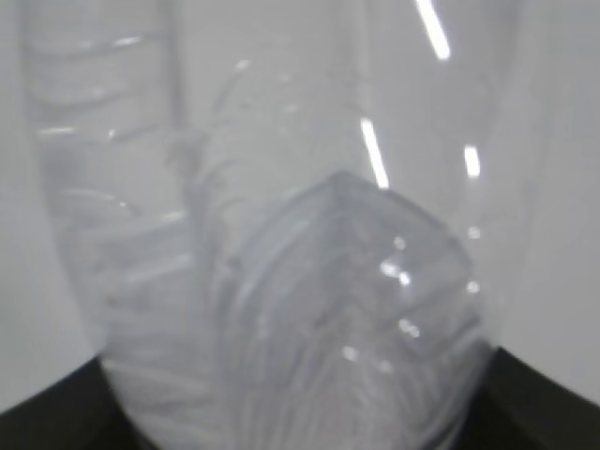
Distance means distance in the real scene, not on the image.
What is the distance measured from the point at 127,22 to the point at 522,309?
0.990 feet

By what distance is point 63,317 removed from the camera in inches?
11.96

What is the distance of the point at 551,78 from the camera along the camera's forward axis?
273 mm

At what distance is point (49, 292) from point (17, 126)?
0.103m

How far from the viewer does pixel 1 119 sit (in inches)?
9.98

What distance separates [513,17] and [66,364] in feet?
1.188

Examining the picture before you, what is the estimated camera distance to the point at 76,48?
0.287 m

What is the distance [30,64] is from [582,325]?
1.139ft

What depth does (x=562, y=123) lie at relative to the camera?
26.5 cm

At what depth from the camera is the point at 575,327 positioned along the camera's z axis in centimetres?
25.9

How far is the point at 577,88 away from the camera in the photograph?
26.3 cm

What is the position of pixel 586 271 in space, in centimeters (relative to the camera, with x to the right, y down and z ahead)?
(15.7, 3.5, 25.7)

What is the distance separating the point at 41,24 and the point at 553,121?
0.302 metres

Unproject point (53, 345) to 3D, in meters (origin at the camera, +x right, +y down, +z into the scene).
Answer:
(-0.159, 0.088, 0.298)

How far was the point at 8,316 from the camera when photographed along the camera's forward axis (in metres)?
0.265

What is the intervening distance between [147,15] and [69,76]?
63 mm

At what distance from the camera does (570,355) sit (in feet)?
0.861

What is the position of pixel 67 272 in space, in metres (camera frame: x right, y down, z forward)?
(-0.153, 0.042, 0.302)
